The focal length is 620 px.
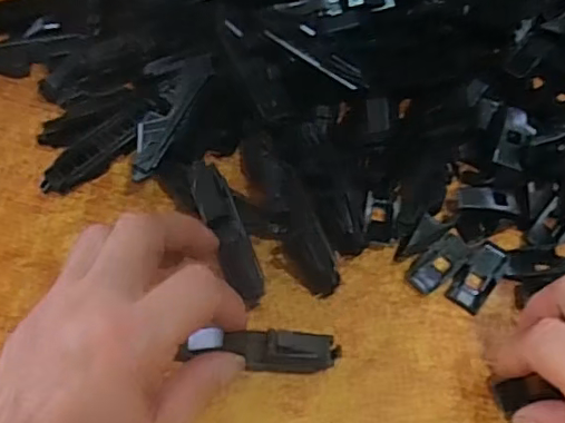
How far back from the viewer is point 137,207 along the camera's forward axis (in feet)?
1.150

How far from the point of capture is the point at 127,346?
228 mm

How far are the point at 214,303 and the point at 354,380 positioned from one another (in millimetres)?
92

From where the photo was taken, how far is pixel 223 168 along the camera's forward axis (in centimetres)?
37.0

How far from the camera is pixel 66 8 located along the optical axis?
0.409 metres

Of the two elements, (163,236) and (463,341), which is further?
(463,341)

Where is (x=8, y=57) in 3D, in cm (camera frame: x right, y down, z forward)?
(-17.5, -9.9, 39.3)

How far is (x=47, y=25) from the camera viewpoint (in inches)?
15.96

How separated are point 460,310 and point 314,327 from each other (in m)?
0.078

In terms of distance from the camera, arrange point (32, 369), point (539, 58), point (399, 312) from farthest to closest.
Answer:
1. point (539, 58)
2. point (399, 312)
3. point (32, 369)

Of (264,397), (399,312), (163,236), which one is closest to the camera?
(163,236)

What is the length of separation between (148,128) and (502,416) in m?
0.233

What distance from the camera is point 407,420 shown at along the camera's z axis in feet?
0.968

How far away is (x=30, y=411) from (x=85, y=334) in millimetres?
33

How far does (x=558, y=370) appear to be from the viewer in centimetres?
24.8

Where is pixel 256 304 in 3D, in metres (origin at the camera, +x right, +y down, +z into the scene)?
(-0.013, 0.047, 0.316)

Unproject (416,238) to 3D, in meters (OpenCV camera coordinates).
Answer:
(0.071, 0.015, 0.333)

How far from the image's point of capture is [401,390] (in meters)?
0.304

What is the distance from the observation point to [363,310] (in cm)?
32.5

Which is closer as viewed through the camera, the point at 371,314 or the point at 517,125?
the point at 371,314

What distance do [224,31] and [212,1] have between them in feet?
0.106

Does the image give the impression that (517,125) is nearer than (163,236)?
No

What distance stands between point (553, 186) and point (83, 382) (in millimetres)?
278
